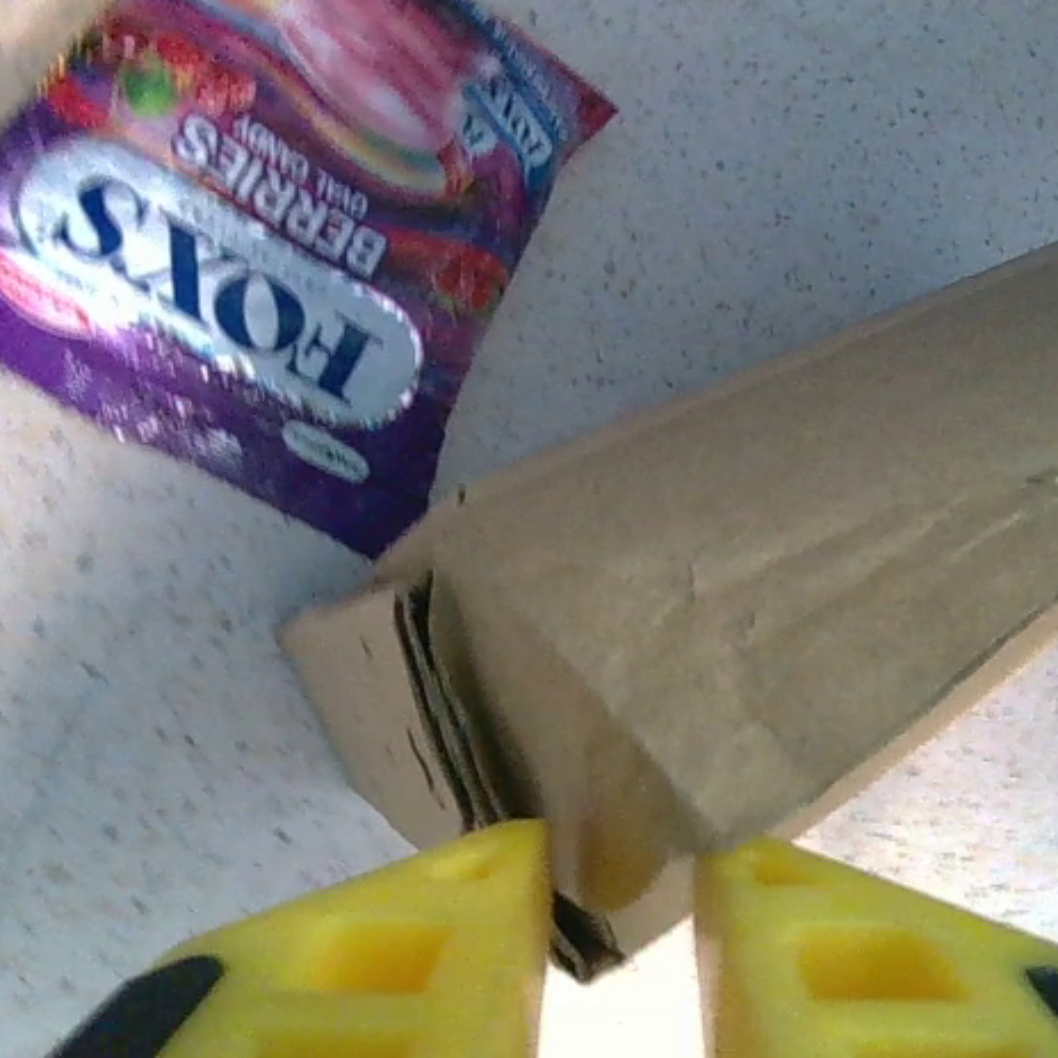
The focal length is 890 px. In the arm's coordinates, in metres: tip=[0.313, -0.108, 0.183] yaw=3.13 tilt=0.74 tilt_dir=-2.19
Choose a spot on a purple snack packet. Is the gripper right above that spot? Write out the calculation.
Purple snack packet: pixel (240, 240)
Spot straight below the gripper: (350, 737)
Offset right in the image ≈ -0.033 m
Offset up in the image ≈ 0.122 m
Image right, in the arm's axes = (cos(yaw), sin(yaw)) = (cos(3.13), sin(3.13)) = (-1.000, 0.012)
Image up, in the arm's axes = (-sin(yaw), cos(yaw)) = (-0.012, -1.000)
Move = offset right × image right + offset up × image up = -0.033 × (-1.000, 0.012) + 0.122 × (-0.012, -1.000) = (0.032, -0.122) m
New position = tip + move = (0.313, -0.108) + (0.032, -0.122) = (0.345, -0.230) m
Length of the move = √(0.032² + (-0.122)²) = 0.126 m
Lined up (within 0.02 m)? 0.126 ≥ 0.02, so no
